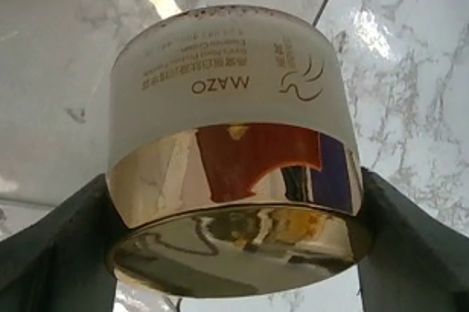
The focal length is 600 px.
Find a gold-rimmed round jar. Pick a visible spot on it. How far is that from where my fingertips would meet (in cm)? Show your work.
Where the fingertips would meet: pixel (239, 183), depth ≈ 14.9 cm
Gold-rimmed round jar: pixel (235, 178), depth ≈ 10.5 cm
Ahead = object depth − fingertip depth = 10.5 − 14.9 = -4.4 cm
Right of the fingertips ≈ 0.0 cm
Down from the fingertips ≈ -0.6 cm
Straight-line distance = √(ahead² + right² + down²) = √((-4.4)² + 0.0² + (-0.6)²) = 4.4 cm
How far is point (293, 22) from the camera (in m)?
0.129
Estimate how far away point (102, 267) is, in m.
0.119
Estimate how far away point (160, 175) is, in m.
0.110
